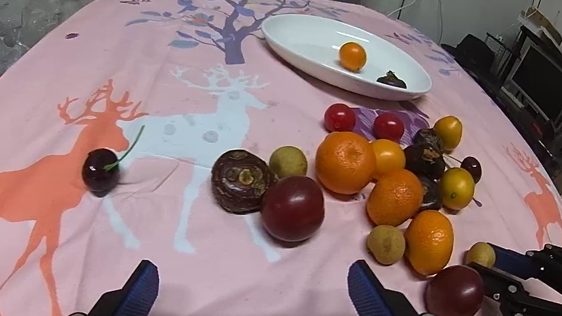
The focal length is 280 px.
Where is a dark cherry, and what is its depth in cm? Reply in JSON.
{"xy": [101, 181], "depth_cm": 16.3}
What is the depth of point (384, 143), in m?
0.206
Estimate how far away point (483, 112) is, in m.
0.360
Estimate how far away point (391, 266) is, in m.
0.165
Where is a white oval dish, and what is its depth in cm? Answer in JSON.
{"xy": [310, 42], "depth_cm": 38.4}
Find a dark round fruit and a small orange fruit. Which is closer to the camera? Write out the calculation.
Dark round fruit: pixel (292, 207), depth ≈ 15.1 cm
Small orange fruit: pixel (345, 162), depth ≈ 18.1 cm
Depths: 15.1 < 18.1
Closer: dark round fruit
